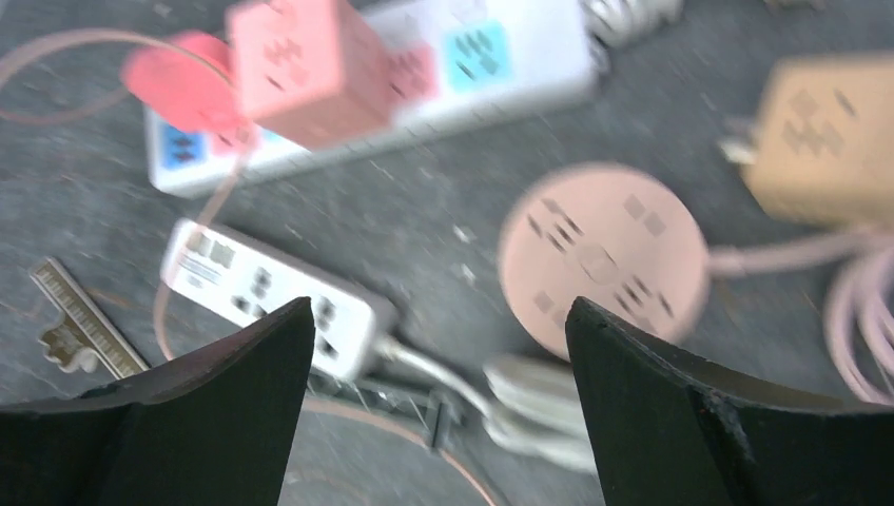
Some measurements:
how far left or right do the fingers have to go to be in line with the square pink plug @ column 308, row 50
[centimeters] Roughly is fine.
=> Left 6cm.
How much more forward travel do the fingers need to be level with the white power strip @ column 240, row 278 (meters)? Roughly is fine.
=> 0.09m.
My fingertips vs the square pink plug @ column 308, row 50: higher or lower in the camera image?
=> Lower.
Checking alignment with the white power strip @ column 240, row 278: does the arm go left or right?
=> Left.
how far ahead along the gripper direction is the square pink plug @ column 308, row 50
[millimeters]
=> 131mm.
